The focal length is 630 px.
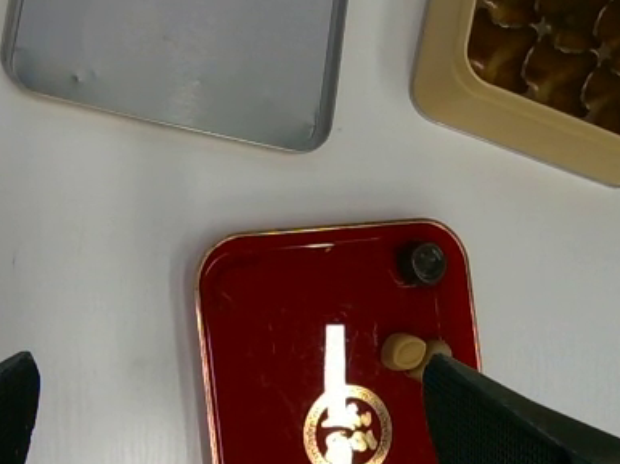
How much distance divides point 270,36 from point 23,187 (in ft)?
0.551

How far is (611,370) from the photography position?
438mm

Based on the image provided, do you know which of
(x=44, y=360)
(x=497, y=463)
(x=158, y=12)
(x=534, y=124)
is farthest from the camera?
(x=534, y=124)

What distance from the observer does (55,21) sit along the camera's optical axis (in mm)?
341

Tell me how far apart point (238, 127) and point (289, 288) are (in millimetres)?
97

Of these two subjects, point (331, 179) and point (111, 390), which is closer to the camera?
point (111, 390)

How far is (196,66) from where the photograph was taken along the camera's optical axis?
0.365 m

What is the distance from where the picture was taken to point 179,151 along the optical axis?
1.164ft

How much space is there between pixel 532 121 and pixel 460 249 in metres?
0.085

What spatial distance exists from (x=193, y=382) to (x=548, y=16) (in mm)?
307

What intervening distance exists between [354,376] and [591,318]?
0.586 feet

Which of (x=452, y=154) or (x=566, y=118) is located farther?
(x=452, y=154)

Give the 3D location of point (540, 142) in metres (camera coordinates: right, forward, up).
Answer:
(0.142, 0.415, 0.055)

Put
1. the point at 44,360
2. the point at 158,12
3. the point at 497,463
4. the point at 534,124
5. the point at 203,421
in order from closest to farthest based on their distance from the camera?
the point at 497,463, the point at 44,360, the point at 203,421, the point at 158,12, the point at 534,124

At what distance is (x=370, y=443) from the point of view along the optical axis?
1.196 feet

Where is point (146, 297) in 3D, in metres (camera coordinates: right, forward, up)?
(-0.089, 0.335, -0.036)

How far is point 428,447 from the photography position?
378 mm

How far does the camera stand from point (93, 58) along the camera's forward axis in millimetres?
345

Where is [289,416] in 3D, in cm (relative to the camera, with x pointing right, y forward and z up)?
(-1.2, 35.1, -10.5)

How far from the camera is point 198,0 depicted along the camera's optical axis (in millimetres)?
371

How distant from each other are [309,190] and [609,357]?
9.34 inches

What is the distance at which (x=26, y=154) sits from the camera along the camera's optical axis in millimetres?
325

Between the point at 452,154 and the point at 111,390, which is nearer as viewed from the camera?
the point at 111,390
